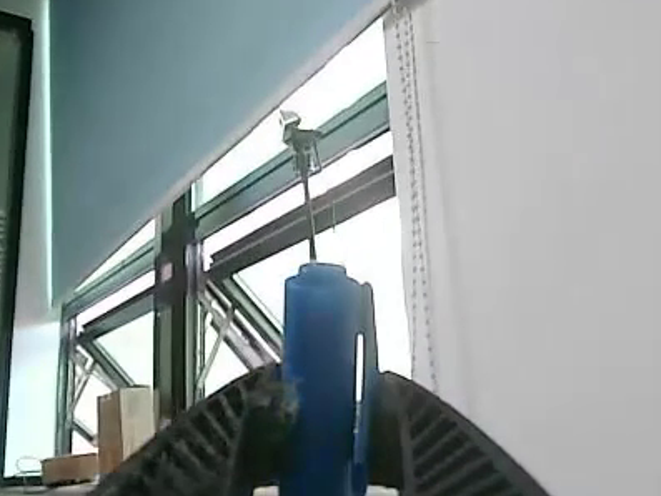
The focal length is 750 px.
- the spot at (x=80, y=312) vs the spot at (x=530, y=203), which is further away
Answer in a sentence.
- Of the spot at (x=80, y=312) and the spot at (x=530, y=203), the camera is farther from the spot at (x=80, y=312).
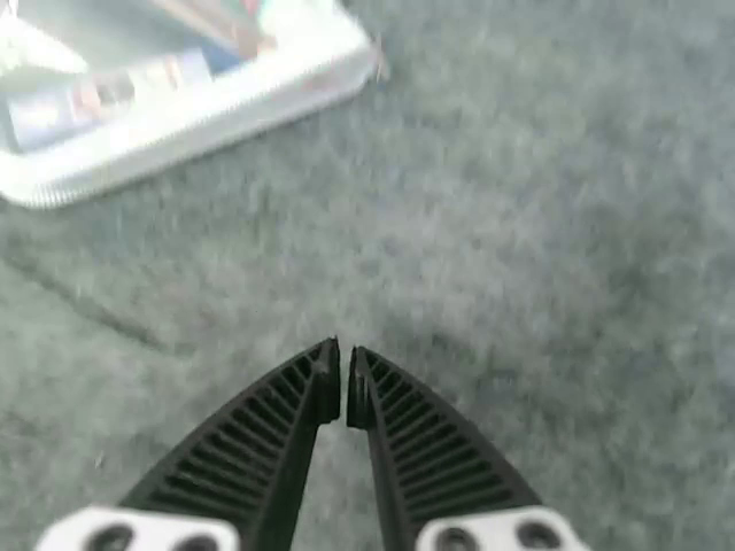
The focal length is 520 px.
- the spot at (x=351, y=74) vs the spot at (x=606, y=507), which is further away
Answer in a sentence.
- Of the spot at (x=351, y=74) and the spot at (x=606, y=507), the camera is farther from the spot at (x=351, y=74).
